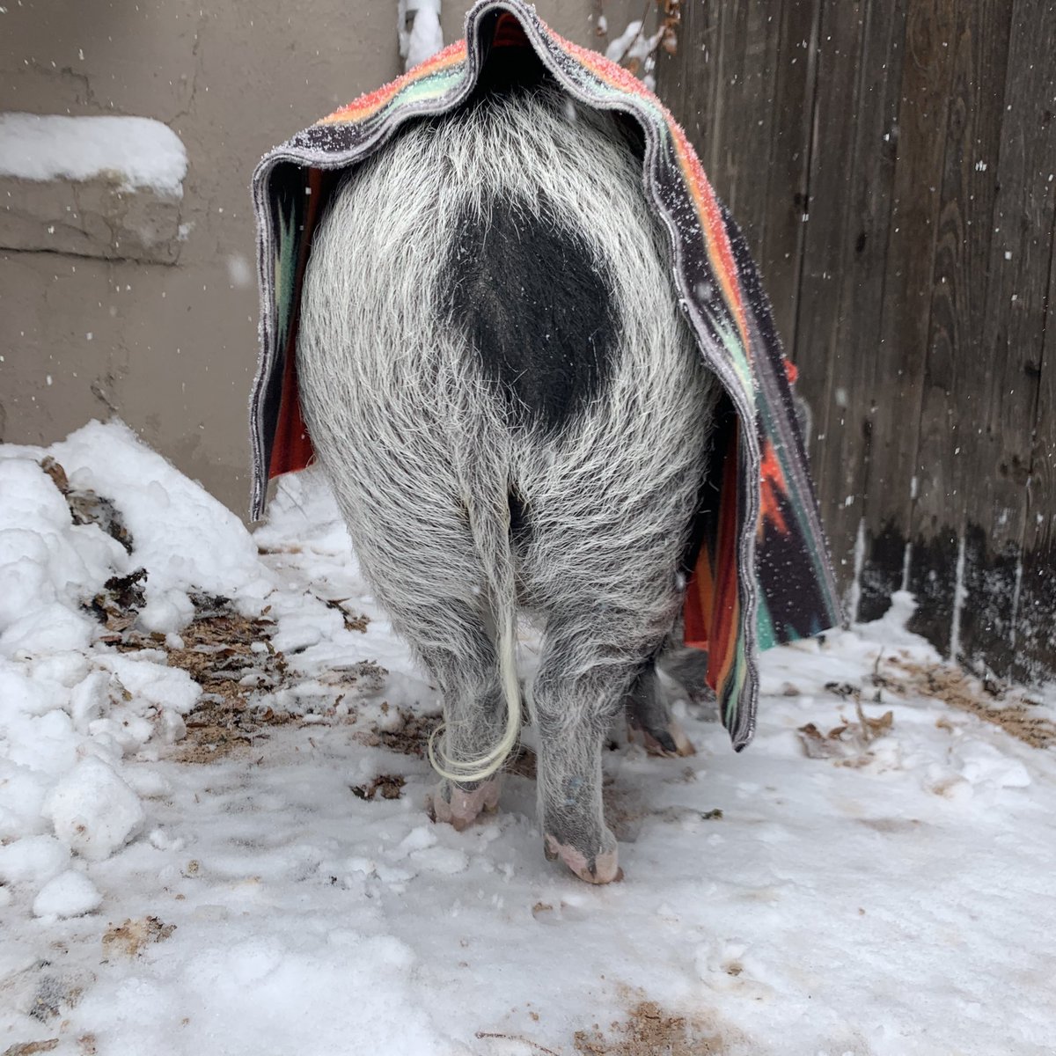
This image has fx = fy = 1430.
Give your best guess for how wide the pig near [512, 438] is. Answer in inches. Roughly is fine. 13 inches
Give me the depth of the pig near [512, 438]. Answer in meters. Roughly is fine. 1.20 meters
